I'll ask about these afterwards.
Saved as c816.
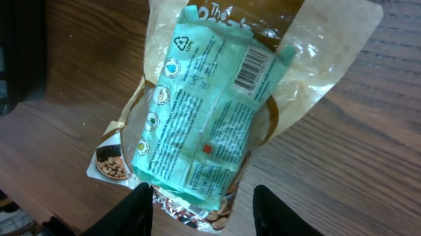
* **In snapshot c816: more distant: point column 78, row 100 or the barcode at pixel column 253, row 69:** Point column 78, row 100.
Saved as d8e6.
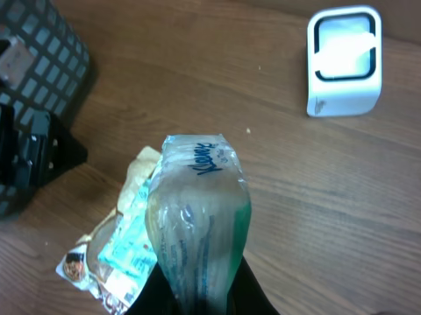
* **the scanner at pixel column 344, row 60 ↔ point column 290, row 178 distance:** 0.170 metres.
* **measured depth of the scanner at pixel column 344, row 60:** 0.359 metres.
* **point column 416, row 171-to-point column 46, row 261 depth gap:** 0.086 metres.
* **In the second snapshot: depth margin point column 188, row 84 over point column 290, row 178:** 0.080 metres.
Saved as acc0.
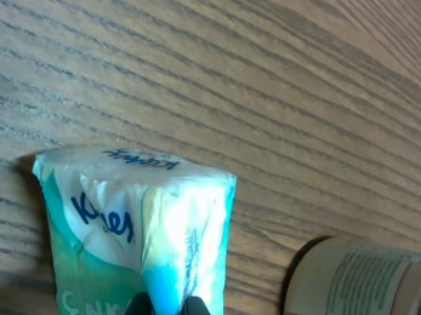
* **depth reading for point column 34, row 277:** 0.117 metres.
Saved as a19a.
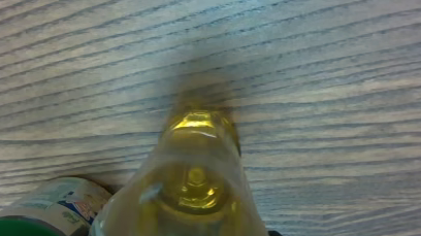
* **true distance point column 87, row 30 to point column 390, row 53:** 0.164 metres.
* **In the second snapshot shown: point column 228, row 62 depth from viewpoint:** 0.477 metres.
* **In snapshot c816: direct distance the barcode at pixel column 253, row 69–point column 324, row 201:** 0.122 metres.
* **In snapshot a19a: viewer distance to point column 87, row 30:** 0.184 metres.
